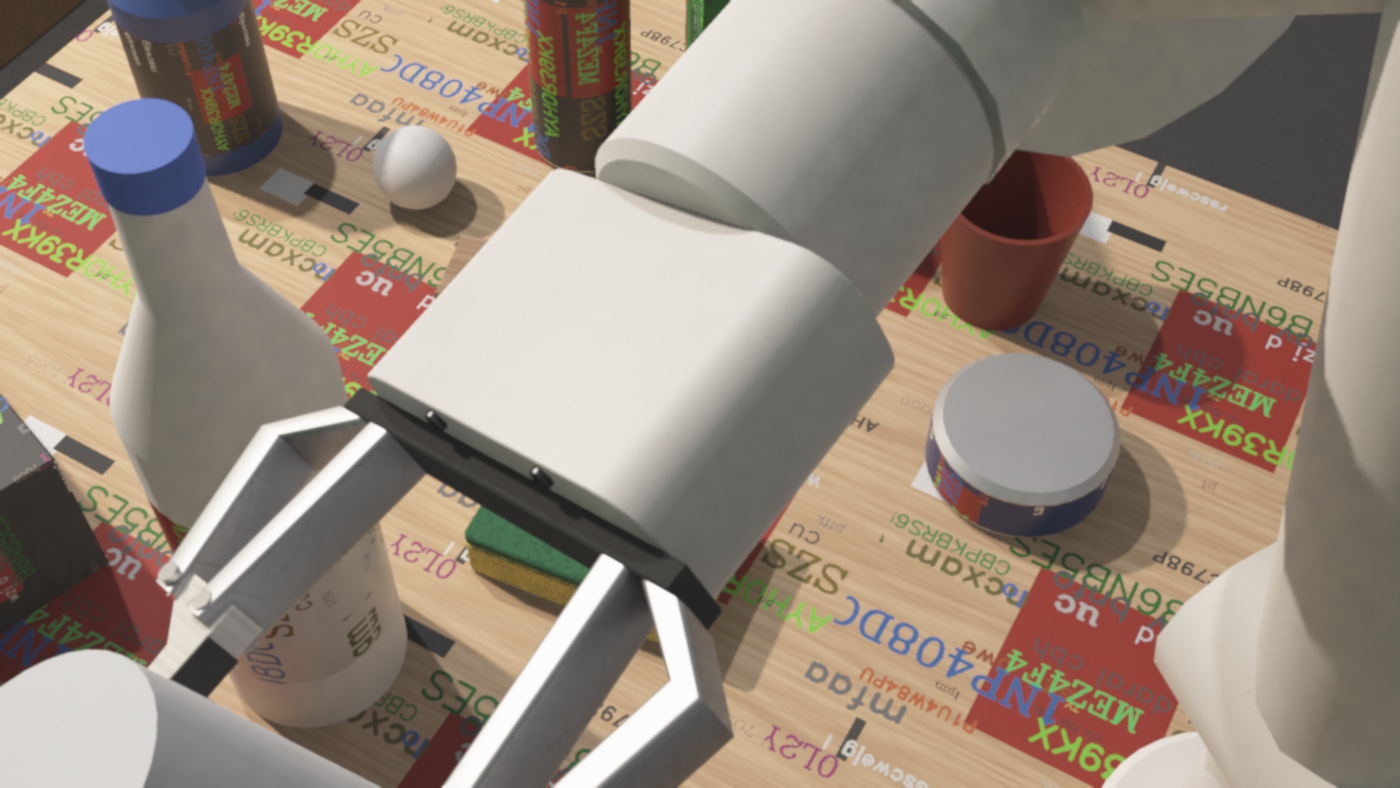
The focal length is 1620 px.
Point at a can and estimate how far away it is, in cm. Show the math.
Position in the image: (1021, 445)
Edge pixels: (932, 415), (1110, 475)
Span in pixels = √((1110 - 932)² + (475 - 415)²) = 188 px
Actual span ≈ 8.2 cm
Depth = focal length · actual span / span in pixels = 1620 · 8.2 / 188 = 70.7 cm
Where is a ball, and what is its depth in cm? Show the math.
Position in the image: (415, 167)
Edge pixels: (373, 167), (456, 167)
Span in pixels = 456 - 373 = 83 px
Actual span ≈ 4.2 cm
Depth = focal length · actual span / span in pixels = 1620 · 4.2 / 83 = 82.0 cm
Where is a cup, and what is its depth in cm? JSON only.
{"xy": [1011, 268], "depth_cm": 76.0}
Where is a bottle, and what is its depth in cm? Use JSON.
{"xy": [215, 397], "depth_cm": 51.1}
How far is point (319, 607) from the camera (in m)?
0.604
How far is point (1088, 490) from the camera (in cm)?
71.4
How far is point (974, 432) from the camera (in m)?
0.728
